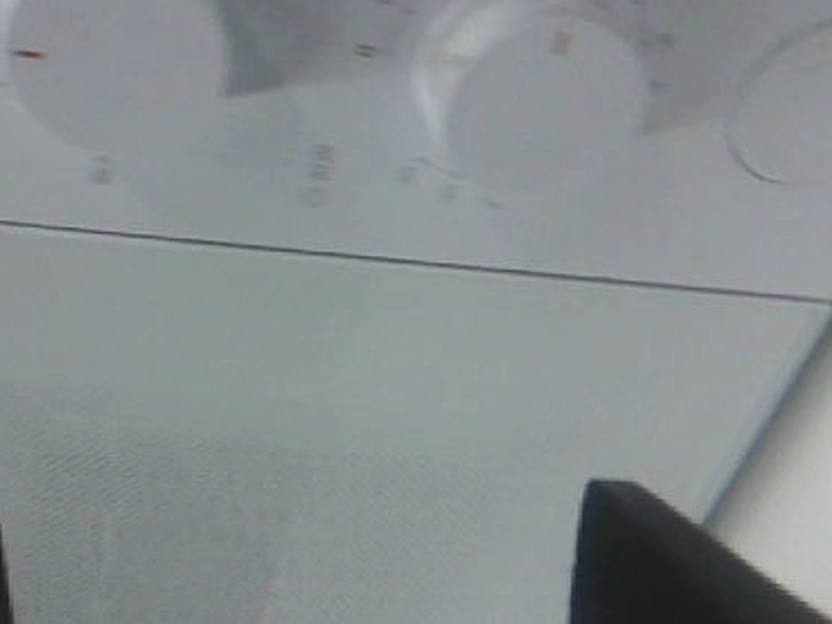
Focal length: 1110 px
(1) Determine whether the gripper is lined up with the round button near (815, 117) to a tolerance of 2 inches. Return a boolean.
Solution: false
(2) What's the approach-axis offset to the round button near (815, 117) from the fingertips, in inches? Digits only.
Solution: 4.3
